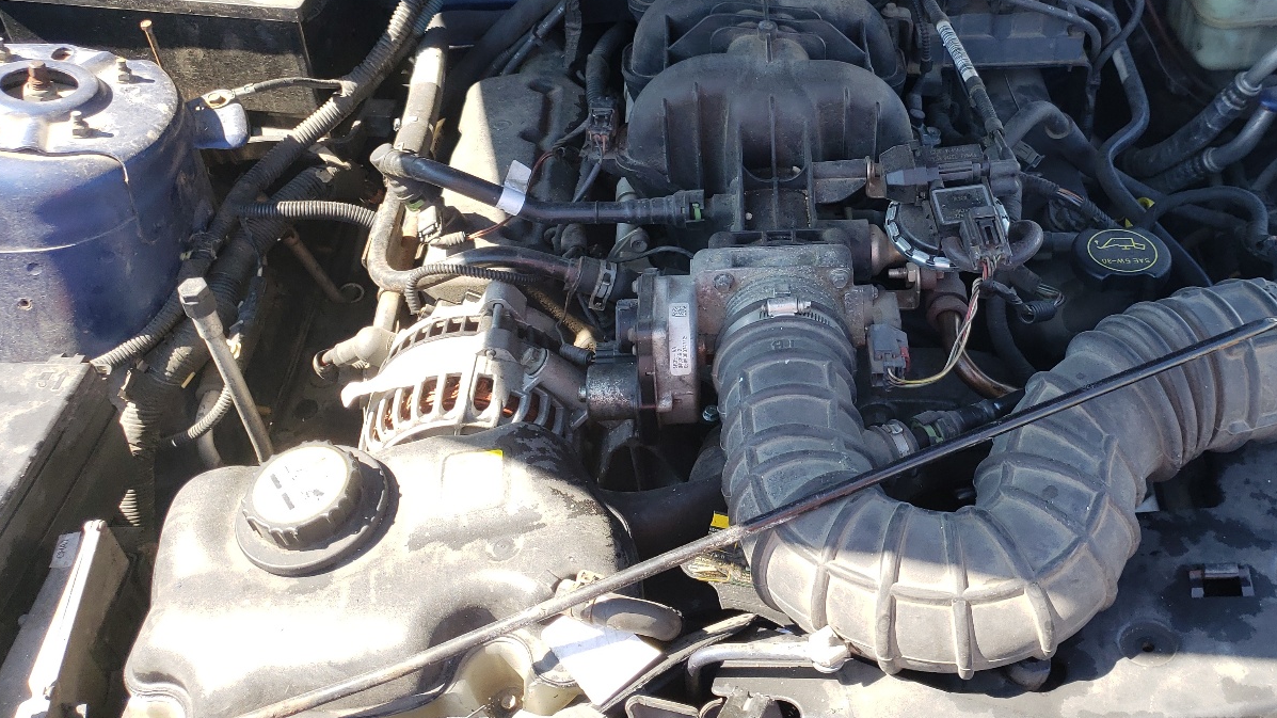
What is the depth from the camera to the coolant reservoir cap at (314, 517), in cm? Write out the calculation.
Edge pixels: (237, 510), (392, 510)
Physical size across the view ≈ 9.3 cm
Apparent size = 392 − 237 = 155 px
Focal length ≈ 1280 px
Depth = focal length × physical size / apparent size = 1280 × 9.3 / 155 = 76.8 cm
